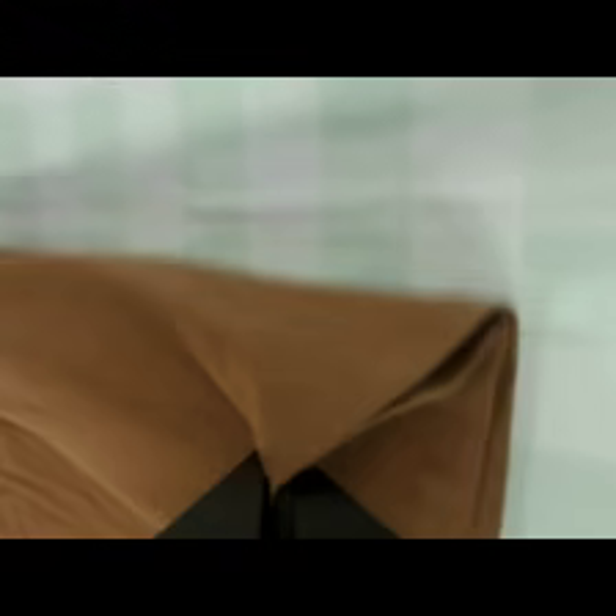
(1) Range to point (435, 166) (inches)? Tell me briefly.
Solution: 8.7 inches, roughly.
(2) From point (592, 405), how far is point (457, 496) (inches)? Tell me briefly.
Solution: Just about 2.3 inches.
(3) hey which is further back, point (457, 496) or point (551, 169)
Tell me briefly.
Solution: Point (457, 496) is farther.
